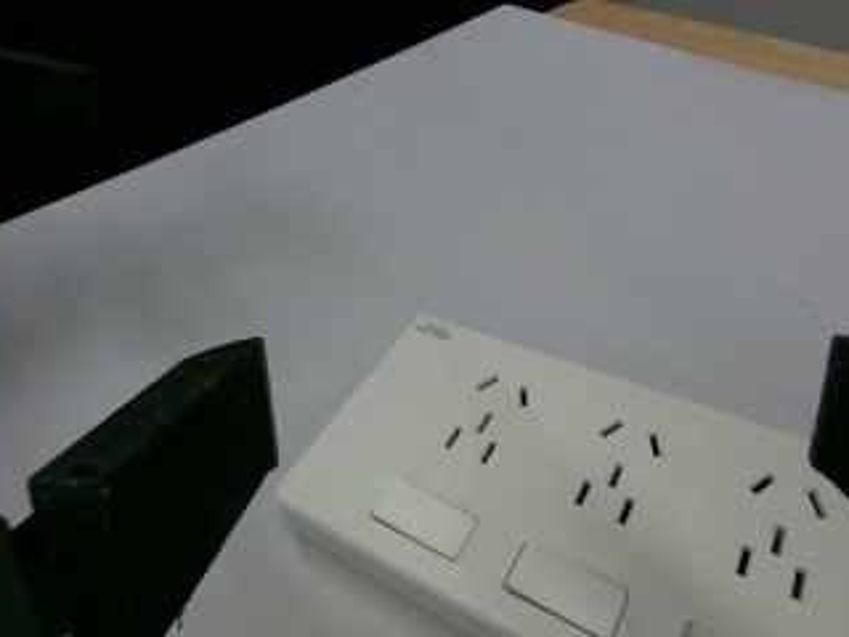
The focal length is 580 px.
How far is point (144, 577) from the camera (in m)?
0.06
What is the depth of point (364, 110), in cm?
41.1
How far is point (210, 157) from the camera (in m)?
0.39
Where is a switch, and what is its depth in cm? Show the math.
Position in the image: (425, 518)
Endpoints: (414, 537), (435, 498)
Apparent span = √((435 - 414)² + (537 - 498)²) = 44 px
Actual span ≈ 1.2 cm
Depth = focal length · actual span / apparent span = 580 · 1.2 / 44 = 15.8 cm
